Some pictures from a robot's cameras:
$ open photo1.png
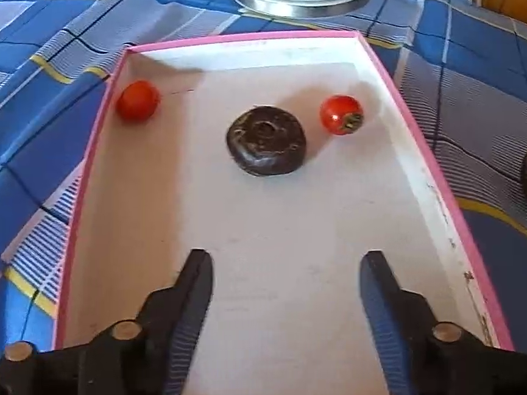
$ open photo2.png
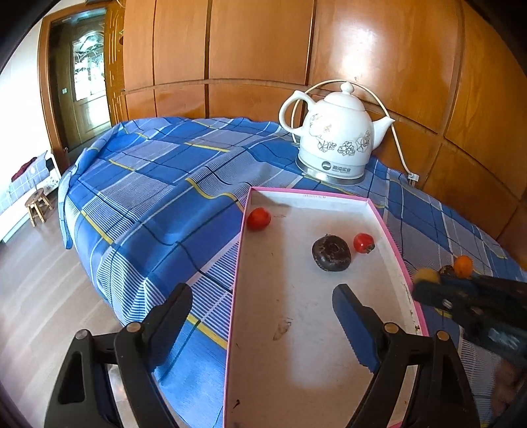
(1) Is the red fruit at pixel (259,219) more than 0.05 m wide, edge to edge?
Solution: nope
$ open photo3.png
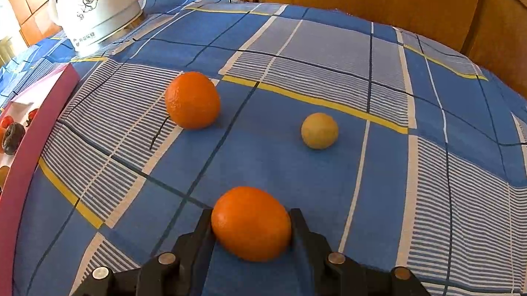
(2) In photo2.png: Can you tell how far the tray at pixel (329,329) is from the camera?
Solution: 0.168 m
